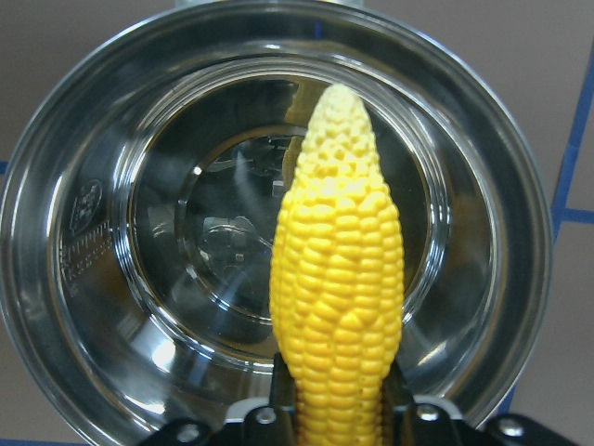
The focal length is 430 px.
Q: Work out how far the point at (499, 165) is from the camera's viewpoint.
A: 18.0 cm from the camera.
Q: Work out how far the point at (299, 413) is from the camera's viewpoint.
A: 13.6 cm from the camera.
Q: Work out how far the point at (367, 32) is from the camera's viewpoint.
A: 16.0 cm from the camera.
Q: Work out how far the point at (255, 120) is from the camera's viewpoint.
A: 25.9 cm from the camera.
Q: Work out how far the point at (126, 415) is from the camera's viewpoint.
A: 21.6 cm from the camera.
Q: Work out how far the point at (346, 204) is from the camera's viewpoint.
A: 12.2 cm from the camera.
